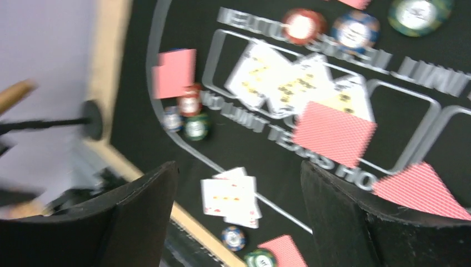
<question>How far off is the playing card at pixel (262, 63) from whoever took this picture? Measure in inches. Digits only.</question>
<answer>13.9</answer>
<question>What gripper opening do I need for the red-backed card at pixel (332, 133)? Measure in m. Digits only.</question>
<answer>0.062</answer>
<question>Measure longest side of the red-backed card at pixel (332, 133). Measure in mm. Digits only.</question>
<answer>91</answer>
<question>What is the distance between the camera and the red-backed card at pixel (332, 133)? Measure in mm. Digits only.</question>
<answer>312</answer>
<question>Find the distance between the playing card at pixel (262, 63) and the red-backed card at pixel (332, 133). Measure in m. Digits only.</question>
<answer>0.141</answer>
